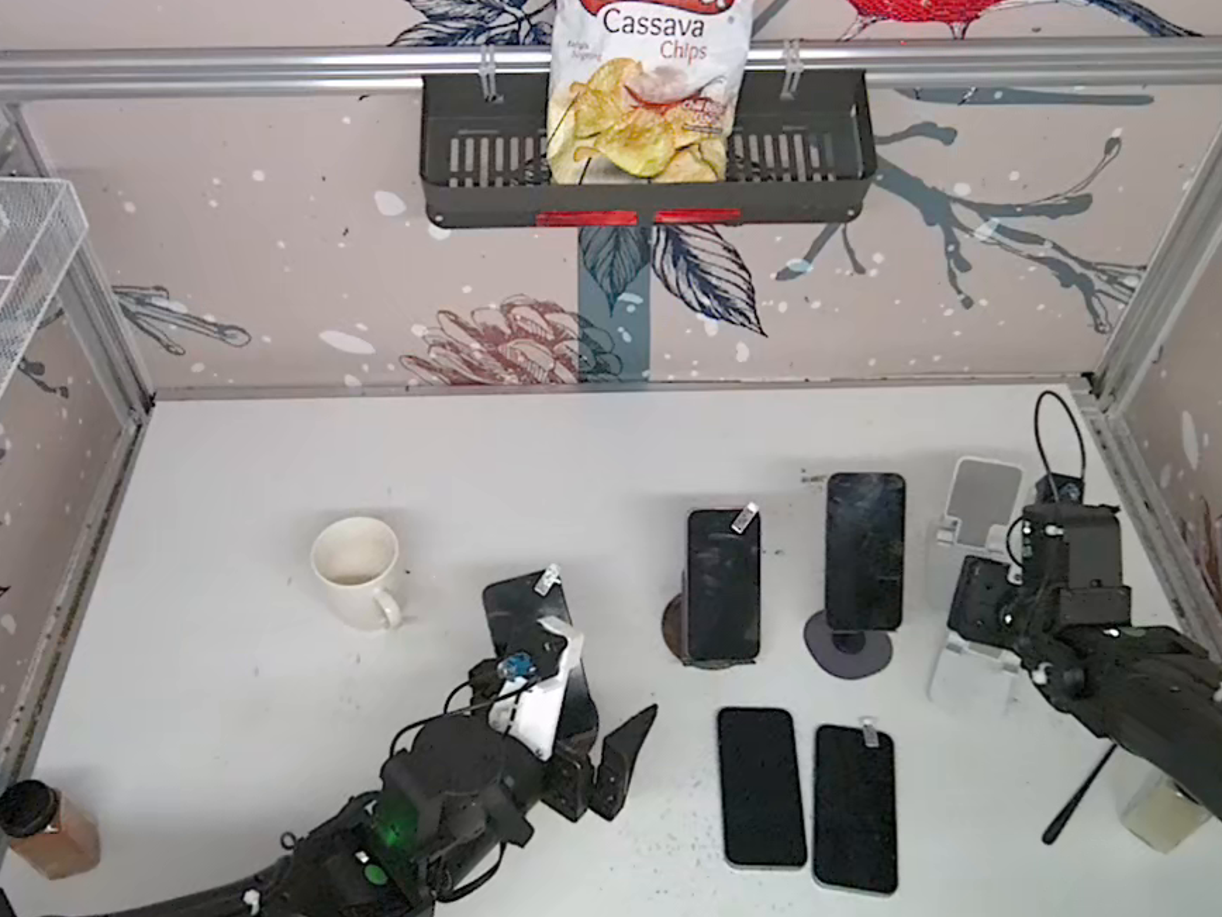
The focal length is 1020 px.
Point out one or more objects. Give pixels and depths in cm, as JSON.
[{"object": "tall black phone", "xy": [865, 568], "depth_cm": 94.3}, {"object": "purple-edged black phone", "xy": [722, 566], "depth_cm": 95.7}, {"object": "wooden base phone stand", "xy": [670, 619], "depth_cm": 102.1}, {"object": "white ceramic mug", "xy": [355, 557], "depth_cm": 100.2}, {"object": "grey round base stand", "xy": [852, 652], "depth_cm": 100.4}]
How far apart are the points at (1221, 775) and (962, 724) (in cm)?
41.2
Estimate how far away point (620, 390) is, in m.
1.254
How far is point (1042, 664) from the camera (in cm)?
68.6
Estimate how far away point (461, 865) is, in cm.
65.7
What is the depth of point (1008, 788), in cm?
90.9
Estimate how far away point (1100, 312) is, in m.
1.206
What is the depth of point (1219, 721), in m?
0.559
